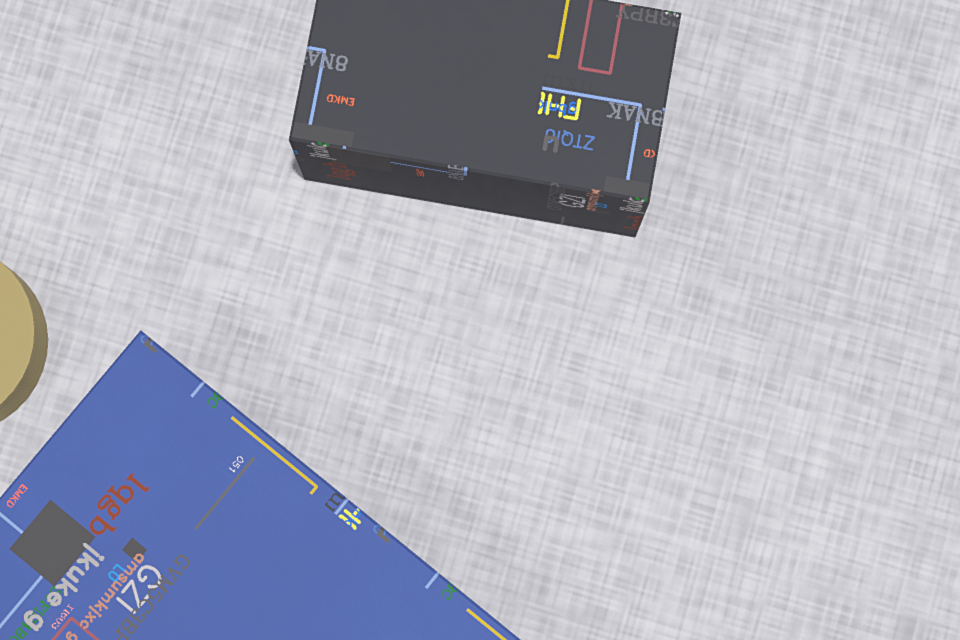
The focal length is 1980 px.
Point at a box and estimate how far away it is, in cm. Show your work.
Location: (490, 104)
Opposite edges: (304, 63), (662, 125)
Span in the image = sqrt((662 - 304)^2 + (125 - 63)^2) = 363 px
Real span: about 10.1 cm
Distance = focal length * real span / span in the image = 1980 * 10.1 / 363 = 55.1 cm
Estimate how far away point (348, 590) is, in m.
0.541
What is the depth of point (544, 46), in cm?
55.0
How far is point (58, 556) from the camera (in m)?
0.542
